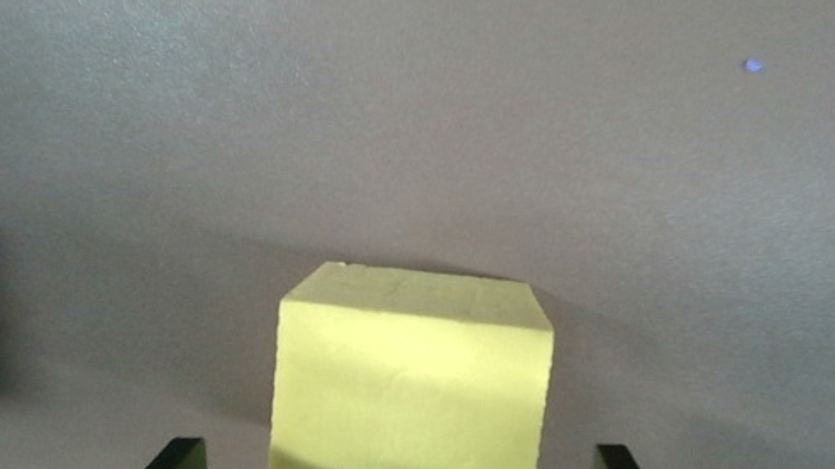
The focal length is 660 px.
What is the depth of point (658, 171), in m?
0.203
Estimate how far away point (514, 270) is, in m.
0.207
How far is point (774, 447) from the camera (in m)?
0.210
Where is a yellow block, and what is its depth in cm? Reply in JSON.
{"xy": [412, 375], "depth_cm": 14.9}
